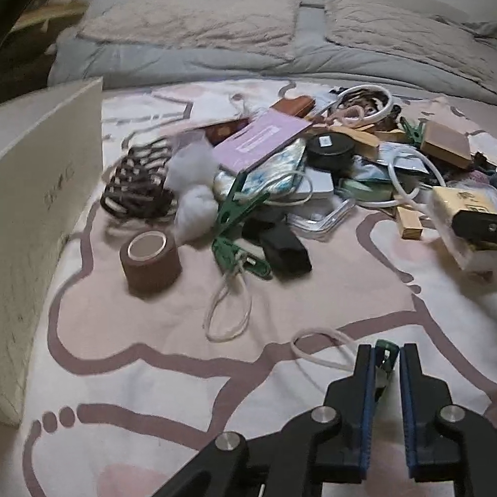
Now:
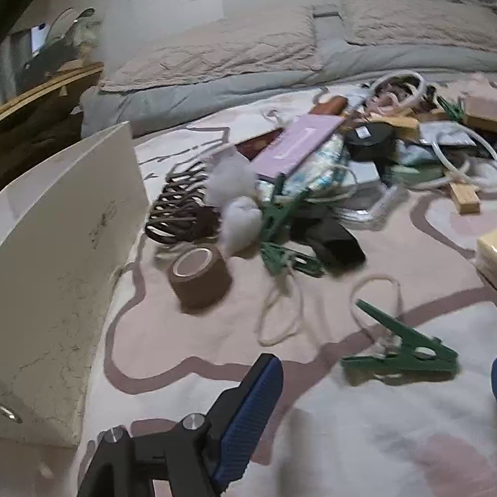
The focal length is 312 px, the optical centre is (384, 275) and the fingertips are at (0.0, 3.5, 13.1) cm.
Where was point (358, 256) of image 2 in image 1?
[306, 266]
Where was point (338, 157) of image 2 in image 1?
[298, 163]
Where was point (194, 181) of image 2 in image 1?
[155, 158]
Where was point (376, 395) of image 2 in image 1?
[314, 398]
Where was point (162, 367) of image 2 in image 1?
[109, 350]
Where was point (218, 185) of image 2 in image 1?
[180, 169]
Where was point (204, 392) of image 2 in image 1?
[151, 381]
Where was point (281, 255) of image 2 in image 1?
[234, 254]
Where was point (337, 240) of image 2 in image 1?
[290, 249]
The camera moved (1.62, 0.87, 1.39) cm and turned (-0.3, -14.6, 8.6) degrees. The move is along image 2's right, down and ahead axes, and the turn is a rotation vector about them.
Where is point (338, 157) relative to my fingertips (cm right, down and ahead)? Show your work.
Same point in image 1: (298, 163)
Lens distortion: too large to triangulate
Depth ≈ 24.5 cm
Right of the camera ≈ -3.8 cm
Down from the camera ≈ -9.9 cm
Offset = (right, down, depth) - fingertips = (-3.8, -9.9, 24.5) - (0.0, 3.5, 13.1) = (-3.8, -13.4, 11.4) cm
Between the fingers? no
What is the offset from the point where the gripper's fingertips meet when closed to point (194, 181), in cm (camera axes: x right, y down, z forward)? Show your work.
Same point in image 1: (155, 158)
Lens distortion: too large to triangulate
Depth ≈ 23.2 cm
Right of the camera ≈ -17.0 cm
Down from the camera ≈ -8.5 cm
Offset = (right, down, depth) - fingertips = (-17.0, -8.5, 23.2) - (0.0, 3.5, 13.1) = (-17.0, -12.0, 10.1) cm
Between the fingers? no
